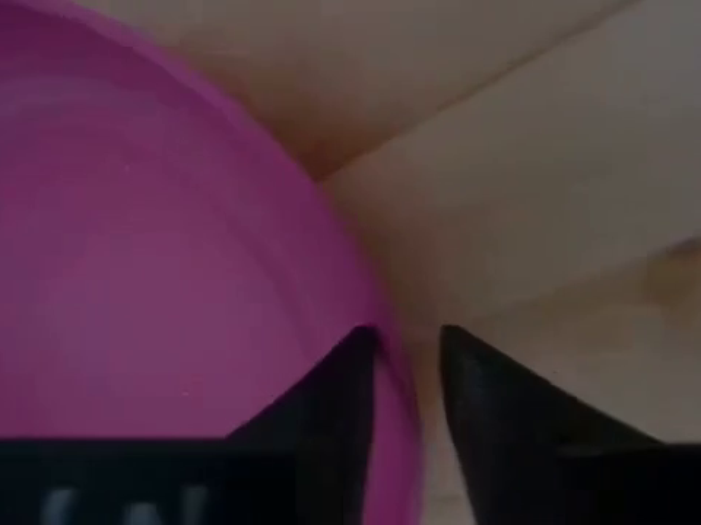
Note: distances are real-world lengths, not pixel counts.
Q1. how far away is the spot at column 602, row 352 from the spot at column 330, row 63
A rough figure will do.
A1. approx. 9 centimeters

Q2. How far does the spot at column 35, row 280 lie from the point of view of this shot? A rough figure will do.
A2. approx. 15 centimeters

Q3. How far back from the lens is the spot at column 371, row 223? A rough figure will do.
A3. approx. 11 centimeters

